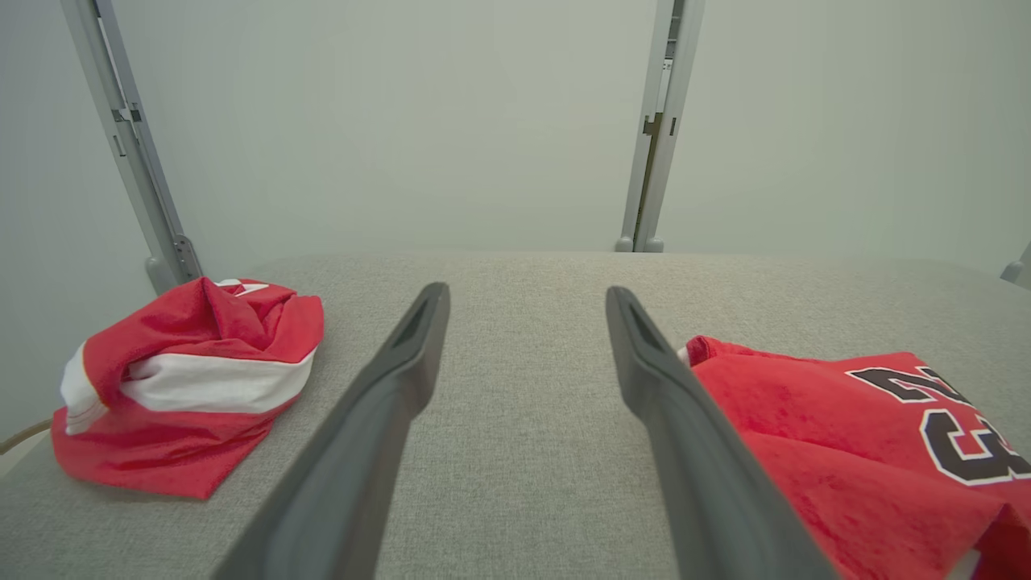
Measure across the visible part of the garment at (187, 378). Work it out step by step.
True size ~ 12.2 cm
Opposite edges: (163, 493), (208, 279)
Size in pixels = sqrt((208 - 163)**2 + (493 - 279)**2) = 219 px
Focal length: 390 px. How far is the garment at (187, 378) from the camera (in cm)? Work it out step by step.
Distance = focal length * true size / size in pixels = 390 * 12.2 / 219 = 21.7 cm
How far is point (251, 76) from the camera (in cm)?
71.3
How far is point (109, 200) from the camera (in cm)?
62.3
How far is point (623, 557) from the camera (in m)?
0.196
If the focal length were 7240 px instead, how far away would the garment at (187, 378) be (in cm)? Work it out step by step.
Distance = focal length * true size / size in pixels = 7240 * 12.2 / 219 = 403.3 cm
